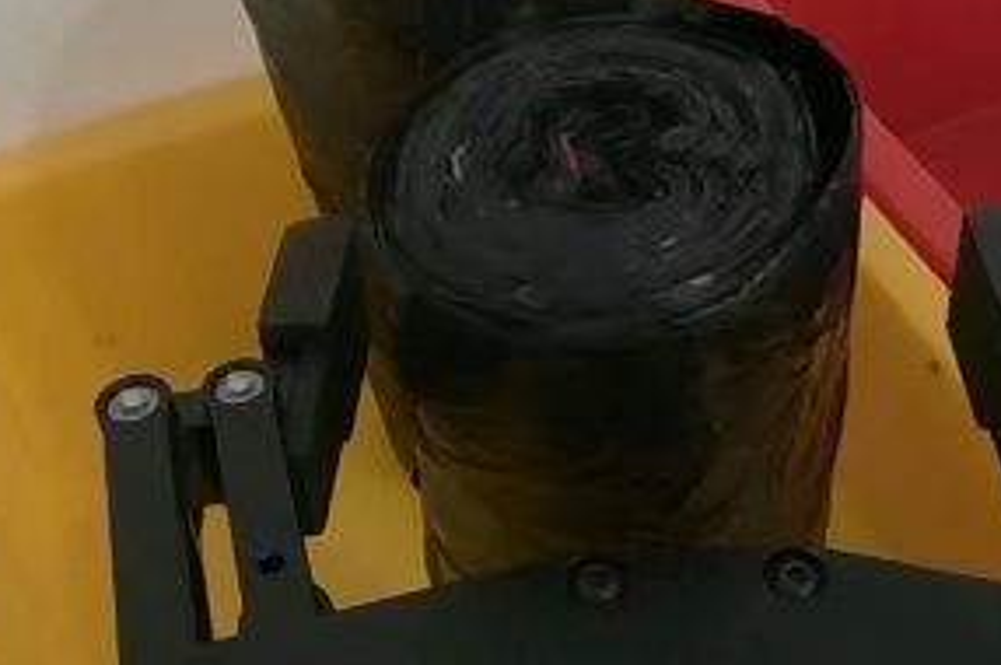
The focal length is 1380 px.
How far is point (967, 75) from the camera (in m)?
0.37
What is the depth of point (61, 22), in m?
0.28
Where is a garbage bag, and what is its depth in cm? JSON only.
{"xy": [610, 204], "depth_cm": 14.4}
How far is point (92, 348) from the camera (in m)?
0.31
